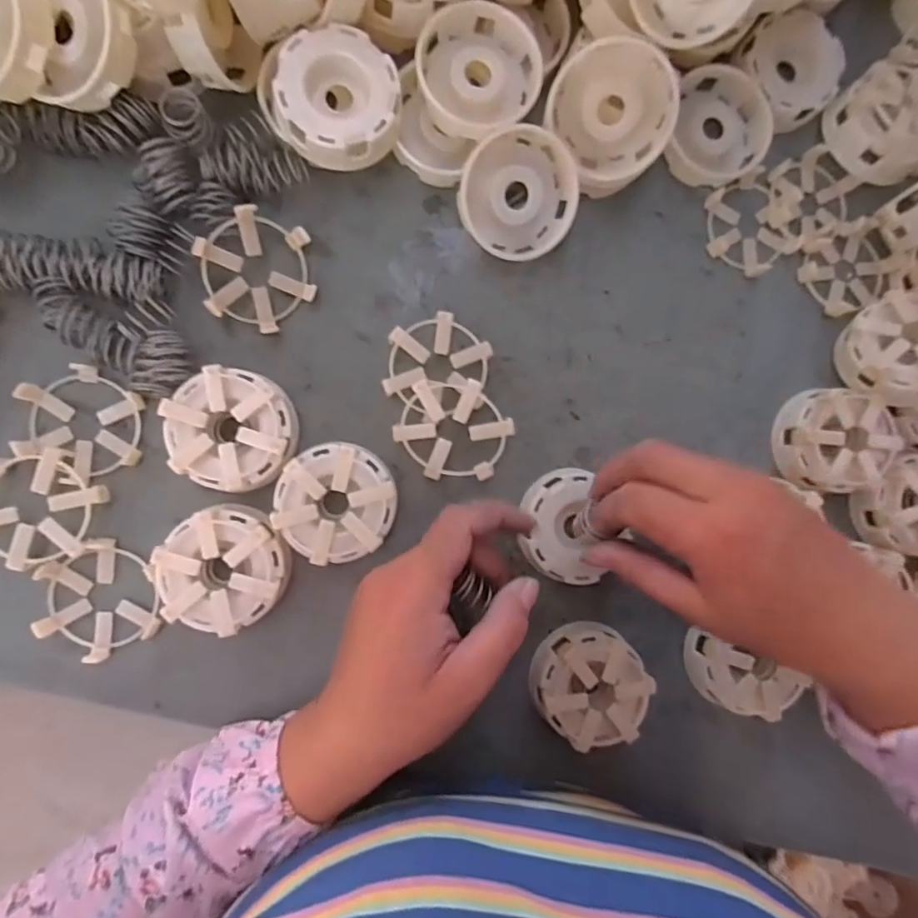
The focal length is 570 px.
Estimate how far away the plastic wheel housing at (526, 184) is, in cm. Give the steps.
Edges: (517, 123), (517, 262)
True size ≈ 8.1 cm
Size in the image = 262 − 123 = 139 px
Distance = focal length × true size ÷ size in the image = 570 × 8.1 ÷ 139 = 33.2 cm
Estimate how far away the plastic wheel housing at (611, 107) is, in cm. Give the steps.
Edges: (612, 35), (611, 194)
True size ≈ 8.9 cm
Size in the image = √((612 − 611)² + (194 − 35)²) = 159 px
Distance = focal length × true size ÷ size in the image = 570 × 8.9 ÷ 159 = 31.9 cm
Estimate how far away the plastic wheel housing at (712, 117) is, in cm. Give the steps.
Edges: (715, 63), (715, 187)
True size ≈ 7.8 cm
Size in the image = 187 − 63 = 124 px
Distance = focal length × true size ÷ size in the image = 570 × 7.8 ÷ 124 = 35.9 cm
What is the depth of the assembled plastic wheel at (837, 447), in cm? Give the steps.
Edges: (770, 440), (904, 440)
True size ≈ 8.4 cm
Size in the image = 904 − 770 = 134 px
Distance = focal length × true size ÷ size in the image = 570 × 8.4 ÷ 134 = 35.7 cm
